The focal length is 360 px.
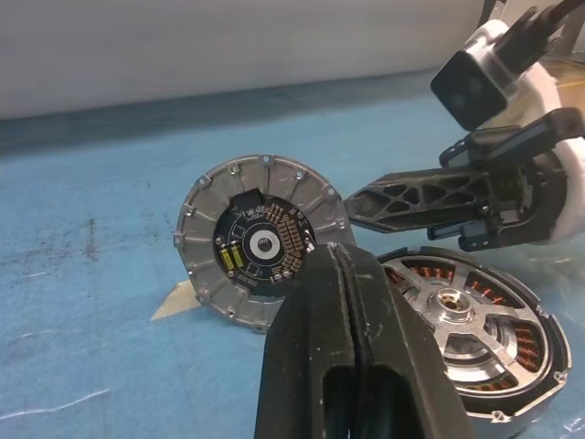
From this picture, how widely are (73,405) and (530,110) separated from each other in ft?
0.892

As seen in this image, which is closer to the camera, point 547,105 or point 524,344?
point 524,344

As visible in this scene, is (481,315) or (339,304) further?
(481,315)

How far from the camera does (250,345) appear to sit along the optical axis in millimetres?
191

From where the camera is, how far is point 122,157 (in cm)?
40.0

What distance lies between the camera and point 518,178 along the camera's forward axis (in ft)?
0.589

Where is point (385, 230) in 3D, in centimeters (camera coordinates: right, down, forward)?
(4.9, 0.5, 19.3)

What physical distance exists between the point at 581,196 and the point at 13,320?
31.2 cm

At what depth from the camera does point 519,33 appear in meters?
0.172

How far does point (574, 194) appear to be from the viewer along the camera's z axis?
172mm

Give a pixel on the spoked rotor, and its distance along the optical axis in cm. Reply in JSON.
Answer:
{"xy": [457, 315], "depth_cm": 15.8}

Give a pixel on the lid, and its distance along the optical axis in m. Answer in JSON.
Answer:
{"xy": [258, 240], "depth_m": 0.182}

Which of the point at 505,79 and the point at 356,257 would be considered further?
the point at 505,79

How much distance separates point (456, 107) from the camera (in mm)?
206

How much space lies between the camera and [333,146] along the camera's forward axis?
0.423 metres

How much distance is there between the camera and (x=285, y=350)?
0.205 ft

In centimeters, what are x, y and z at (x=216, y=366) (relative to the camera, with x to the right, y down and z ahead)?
(-3.9, 7.4, 18.0)

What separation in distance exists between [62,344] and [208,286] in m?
0.085

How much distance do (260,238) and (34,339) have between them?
0.140 metres
